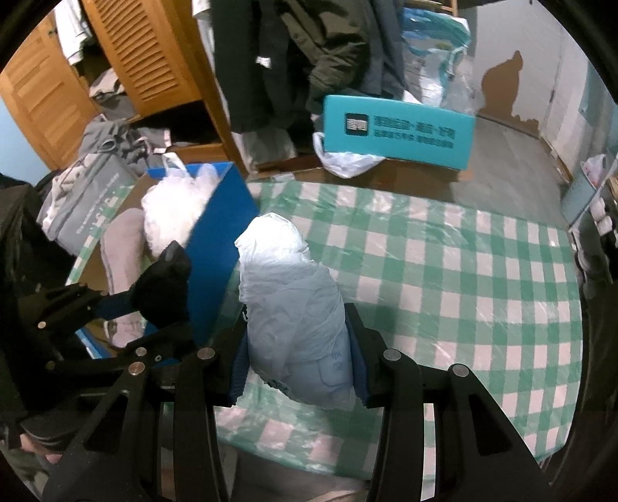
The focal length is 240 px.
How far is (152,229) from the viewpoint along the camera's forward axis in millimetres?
292

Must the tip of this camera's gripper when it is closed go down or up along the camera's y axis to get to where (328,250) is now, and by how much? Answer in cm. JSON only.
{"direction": "up", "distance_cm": 3.5}

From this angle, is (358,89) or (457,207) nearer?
(457,207)

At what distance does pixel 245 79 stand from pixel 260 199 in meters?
0.360

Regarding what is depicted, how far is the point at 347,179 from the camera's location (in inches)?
23.21

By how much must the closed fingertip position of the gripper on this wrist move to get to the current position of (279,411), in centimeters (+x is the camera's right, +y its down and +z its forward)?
(-2.4, 15.2, 10.3)

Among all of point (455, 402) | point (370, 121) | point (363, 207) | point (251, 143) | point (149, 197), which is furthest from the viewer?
point (251, 143)

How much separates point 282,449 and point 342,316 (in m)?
0.222

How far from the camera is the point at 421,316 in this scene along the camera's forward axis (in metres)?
0.274

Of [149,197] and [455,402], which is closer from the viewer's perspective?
[455,402]

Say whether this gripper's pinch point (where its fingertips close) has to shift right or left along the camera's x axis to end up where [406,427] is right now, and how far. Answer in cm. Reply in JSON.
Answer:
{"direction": "right", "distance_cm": 2.7}

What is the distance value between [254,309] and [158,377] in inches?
2.01

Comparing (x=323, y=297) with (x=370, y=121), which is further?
(x=370, y=121)

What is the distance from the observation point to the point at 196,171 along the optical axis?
1.067 ft

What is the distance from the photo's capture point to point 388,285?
11.90 inches

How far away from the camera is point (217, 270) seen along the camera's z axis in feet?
1.004

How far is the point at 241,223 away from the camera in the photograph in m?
0.344

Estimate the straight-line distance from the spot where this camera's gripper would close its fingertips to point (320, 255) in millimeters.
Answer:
208

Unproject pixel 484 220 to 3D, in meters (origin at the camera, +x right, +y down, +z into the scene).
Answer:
(0.302, -0.048, 0.299)

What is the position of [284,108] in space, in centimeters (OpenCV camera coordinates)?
(-3.9, -36.6, 53.8)

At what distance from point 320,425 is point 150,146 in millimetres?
1209

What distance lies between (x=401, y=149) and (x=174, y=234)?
476mm

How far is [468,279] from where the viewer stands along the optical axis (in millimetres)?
280

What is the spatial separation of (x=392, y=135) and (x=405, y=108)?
0.231ft

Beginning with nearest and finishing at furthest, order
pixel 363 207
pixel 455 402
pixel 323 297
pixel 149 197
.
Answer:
pixel 455 402, pixel 323 297, pixel 149 197, pixel 363 207

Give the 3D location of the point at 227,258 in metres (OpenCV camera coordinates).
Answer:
(-0.101, 0.012, 0.325)

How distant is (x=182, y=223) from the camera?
287mm
